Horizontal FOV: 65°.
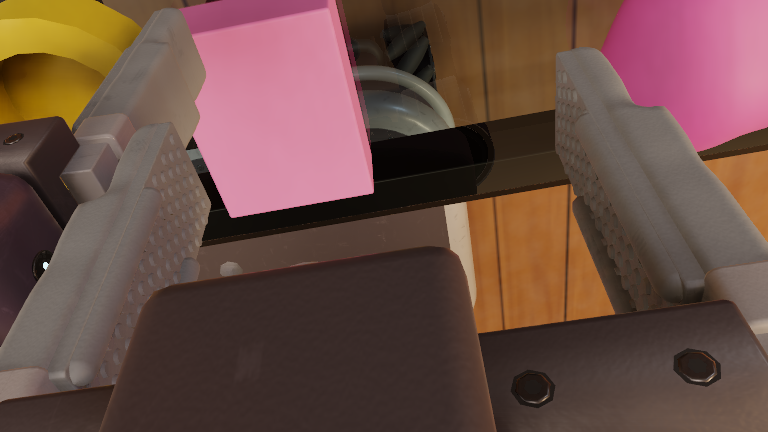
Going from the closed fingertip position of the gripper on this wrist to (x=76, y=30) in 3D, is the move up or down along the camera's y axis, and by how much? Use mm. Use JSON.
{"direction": "up", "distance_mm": 39}

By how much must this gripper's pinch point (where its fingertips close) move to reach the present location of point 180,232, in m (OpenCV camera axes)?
(-0.045, 0.025, -0.011)

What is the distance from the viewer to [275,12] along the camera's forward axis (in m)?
0.33

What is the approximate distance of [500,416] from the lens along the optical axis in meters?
0.07

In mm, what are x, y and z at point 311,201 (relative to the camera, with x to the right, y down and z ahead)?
(-49, -10, 408)

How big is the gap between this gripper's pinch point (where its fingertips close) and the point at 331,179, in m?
0.24

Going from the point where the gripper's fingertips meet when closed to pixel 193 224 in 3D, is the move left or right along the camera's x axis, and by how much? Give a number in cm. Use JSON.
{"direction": "left", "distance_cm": 4.4}

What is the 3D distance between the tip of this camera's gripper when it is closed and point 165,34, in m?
0.09

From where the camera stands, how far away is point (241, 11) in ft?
1.12

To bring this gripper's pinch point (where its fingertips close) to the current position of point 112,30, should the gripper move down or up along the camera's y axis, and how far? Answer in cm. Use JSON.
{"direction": "up", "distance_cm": 4.2}

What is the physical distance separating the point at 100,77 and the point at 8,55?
0.04 m

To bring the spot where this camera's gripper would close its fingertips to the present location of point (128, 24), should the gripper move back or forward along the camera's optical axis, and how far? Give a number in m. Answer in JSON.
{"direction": "forward", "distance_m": 0.060}

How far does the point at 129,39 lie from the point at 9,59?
5.3cm

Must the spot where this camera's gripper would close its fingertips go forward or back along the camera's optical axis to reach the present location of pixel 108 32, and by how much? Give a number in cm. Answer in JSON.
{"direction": "forward", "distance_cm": 4.9}

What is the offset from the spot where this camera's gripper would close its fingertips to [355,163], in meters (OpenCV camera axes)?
(-0.014, -0.012, 0.232)

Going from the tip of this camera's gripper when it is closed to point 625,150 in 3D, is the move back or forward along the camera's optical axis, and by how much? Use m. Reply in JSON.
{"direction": "back", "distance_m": 0.045}

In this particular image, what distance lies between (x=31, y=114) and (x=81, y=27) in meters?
0.06

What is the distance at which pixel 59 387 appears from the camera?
0.319ft

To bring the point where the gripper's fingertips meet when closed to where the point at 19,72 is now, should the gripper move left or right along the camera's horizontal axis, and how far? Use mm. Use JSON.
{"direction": "left", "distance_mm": 134}

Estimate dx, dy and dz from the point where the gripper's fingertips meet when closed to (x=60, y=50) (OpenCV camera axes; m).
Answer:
(-0.104, -0.034, 0.046)
